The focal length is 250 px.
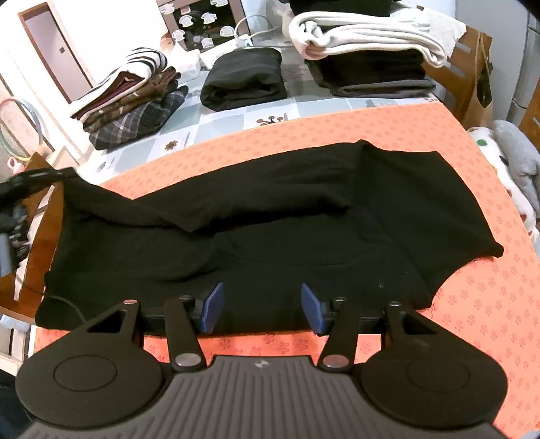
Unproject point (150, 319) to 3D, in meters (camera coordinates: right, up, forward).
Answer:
(-0.042, -0.033, 0.083)

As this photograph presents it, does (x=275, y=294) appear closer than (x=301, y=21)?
Yes

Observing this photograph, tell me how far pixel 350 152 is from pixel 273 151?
130mm

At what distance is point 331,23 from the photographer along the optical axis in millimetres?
312

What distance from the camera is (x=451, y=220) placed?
0.235m

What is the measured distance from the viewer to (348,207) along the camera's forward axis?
0.243 metres

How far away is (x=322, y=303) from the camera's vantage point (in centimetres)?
9.7

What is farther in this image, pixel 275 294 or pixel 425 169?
pixel 425 169

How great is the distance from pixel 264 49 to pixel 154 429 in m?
0.639

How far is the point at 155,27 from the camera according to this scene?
75.2cm

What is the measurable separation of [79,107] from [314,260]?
1.870 feet

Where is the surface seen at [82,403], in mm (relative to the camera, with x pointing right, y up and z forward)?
(-38, -37, 33)

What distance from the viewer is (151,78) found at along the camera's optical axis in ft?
1.358

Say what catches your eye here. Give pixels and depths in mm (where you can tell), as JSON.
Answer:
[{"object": "black garment", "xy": [270, 236], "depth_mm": 255}, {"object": "soft toy", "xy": [513, 162]}, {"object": "orange mat", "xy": [473, 304], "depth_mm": 190}]

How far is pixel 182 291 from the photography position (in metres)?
0.262

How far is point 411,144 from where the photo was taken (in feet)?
1.058

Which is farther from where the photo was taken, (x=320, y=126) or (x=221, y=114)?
(x=221, y=114)

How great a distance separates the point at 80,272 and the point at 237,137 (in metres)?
0.340
